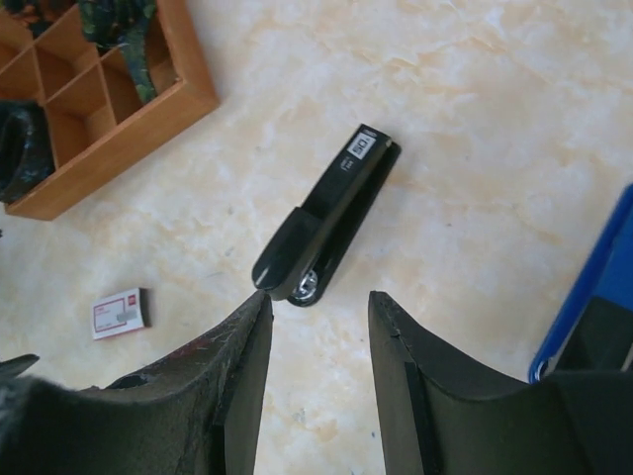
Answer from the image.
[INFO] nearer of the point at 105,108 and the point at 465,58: The point at 465,58.
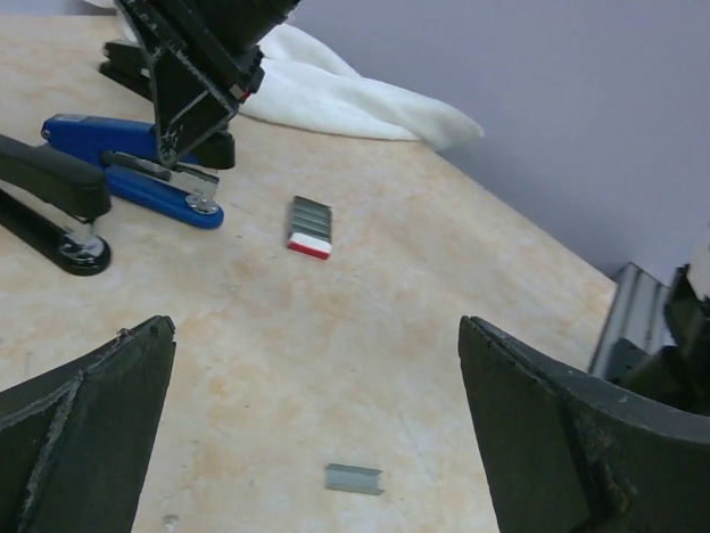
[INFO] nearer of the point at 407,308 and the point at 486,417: The point at 486,417.
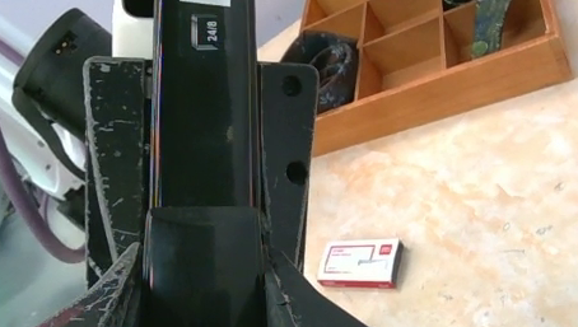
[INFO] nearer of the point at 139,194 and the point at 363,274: The point at 139,194.
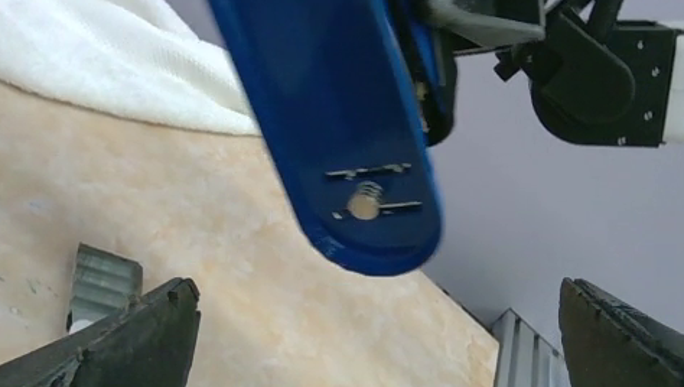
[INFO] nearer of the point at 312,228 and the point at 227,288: The point at 312,228.
